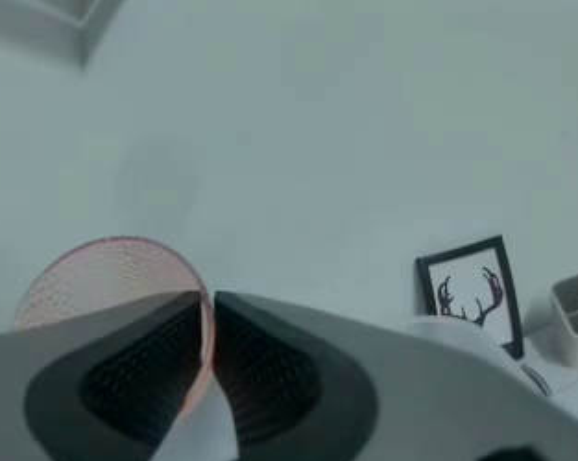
Tell me if the spot at (205,135) is nearer to the camera than 30 cm.
no
More than 100 cm between the camera and the spot at (213,185)?
no
Distance of the spot at (157,102) from the lens? Reply in plain English.
Its depth is about 51.0 cm.
